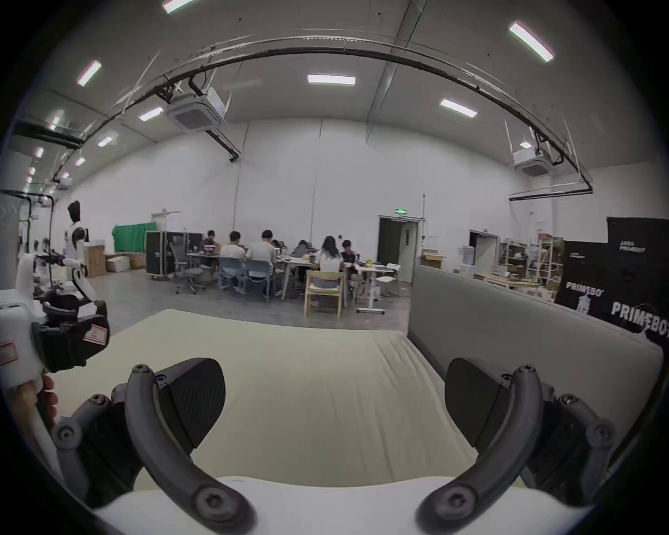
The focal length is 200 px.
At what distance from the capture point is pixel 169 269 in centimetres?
406.1

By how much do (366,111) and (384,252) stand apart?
4.802m

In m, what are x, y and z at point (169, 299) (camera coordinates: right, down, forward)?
(-2.986, 0.568, 2.738)

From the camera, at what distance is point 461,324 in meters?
0.746

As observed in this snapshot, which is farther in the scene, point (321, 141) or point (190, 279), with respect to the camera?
point (321, 141)

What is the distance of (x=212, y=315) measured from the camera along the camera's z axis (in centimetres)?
246.2

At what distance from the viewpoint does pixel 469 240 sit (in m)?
6.239

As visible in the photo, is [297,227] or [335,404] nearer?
[335,404]

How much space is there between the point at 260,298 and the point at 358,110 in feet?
19.872

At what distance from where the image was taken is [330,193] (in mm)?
5760

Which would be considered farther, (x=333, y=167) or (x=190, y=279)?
(x=333, y=167)

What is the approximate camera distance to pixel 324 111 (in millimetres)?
5035

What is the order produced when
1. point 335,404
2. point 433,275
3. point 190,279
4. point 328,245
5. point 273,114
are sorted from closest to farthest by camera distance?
1. point 335,404
2. point 433,275
3. point 328,245
4. point 190,279
5. point 273,114

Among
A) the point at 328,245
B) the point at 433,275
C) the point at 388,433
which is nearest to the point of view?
the point at 388,433

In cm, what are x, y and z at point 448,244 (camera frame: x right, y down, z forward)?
(400.5, -82.6, 618.8)

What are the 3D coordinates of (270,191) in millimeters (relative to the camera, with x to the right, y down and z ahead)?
(-1970, -2378, 5645)

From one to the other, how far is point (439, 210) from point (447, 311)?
6375 mm

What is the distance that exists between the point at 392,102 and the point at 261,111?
4.088 metres

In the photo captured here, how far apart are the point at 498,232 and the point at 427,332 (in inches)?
327.11

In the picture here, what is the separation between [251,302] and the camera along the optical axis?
3.307 m

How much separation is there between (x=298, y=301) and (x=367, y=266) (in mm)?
1445

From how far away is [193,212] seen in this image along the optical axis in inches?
217.59

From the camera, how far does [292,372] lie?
84.8 centimetres
